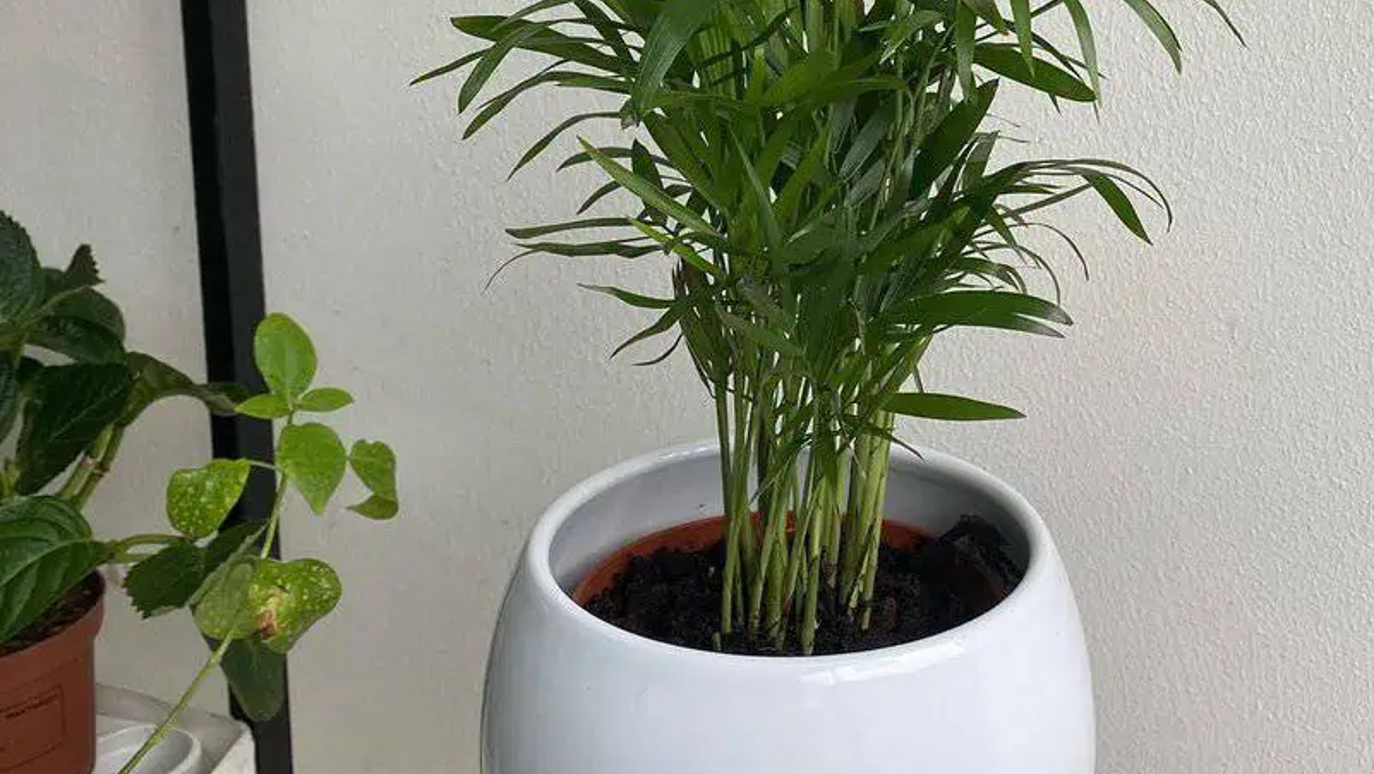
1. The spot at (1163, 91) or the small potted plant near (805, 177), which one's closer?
the small potted plant near (805, 177)
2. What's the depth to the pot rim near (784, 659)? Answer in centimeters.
64.6 cm
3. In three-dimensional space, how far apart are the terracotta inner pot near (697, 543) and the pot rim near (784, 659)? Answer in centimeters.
12.2 cm
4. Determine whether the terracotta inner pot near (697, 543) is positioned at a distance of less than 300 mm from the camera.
no
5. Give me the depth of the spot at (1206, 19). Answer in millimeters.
827 mm
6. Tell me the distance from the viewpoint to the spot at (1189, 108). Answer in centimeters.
83.6 cm
